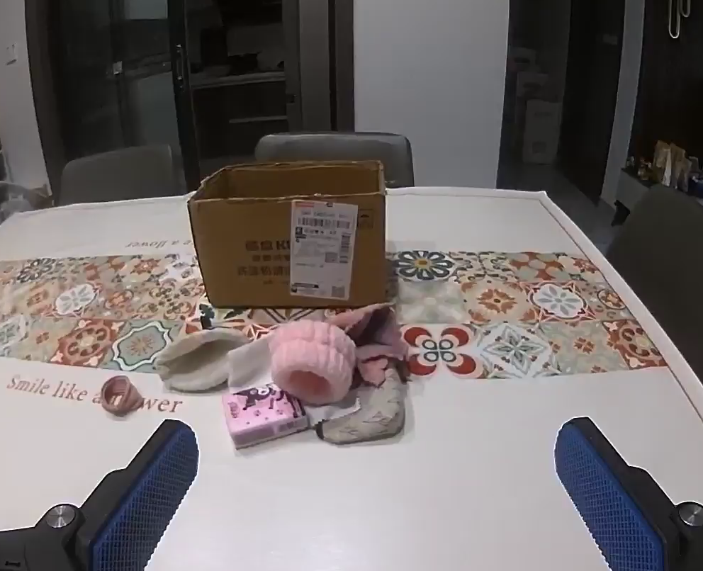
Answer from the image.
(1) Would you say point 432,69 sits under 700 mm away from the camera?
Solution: No
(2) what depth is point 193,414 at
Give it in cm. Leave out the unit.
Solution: 40.0
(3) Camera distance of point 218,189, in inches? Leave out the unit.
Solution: 22.6
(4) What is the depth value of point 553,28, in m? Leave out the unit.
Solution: 2.974
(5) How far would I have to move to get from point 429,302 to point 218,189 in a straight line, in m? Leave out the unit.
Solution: 0.323
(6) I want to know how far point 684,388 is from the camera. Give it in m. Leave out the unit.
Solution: 0.382
